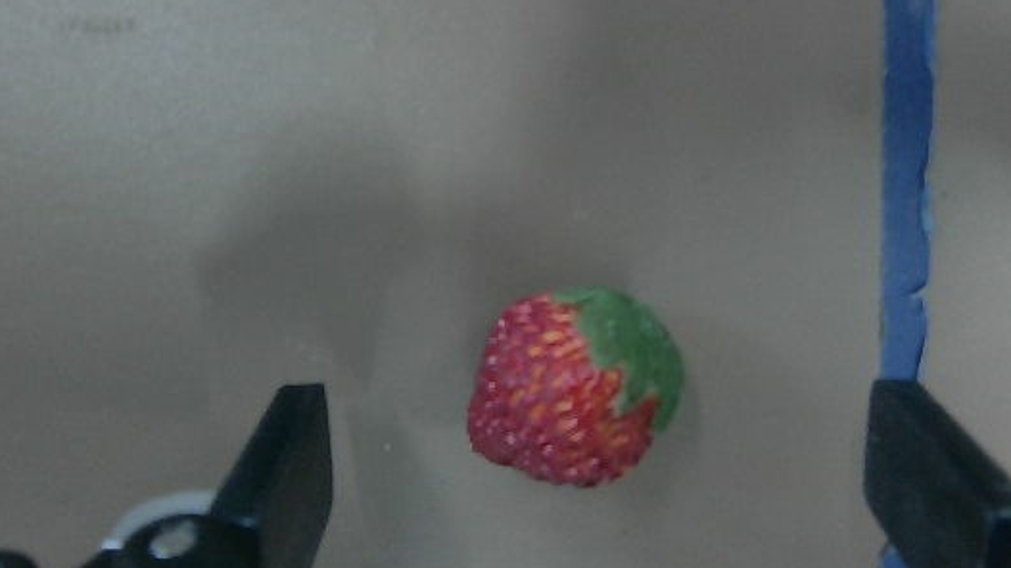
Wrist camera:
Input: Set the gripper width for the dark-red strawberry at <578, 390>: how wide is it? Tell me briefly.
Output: 1.3 inches wide.
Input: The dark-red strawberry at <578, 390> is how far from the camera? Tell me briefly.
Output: Approximately 5.4 inches.
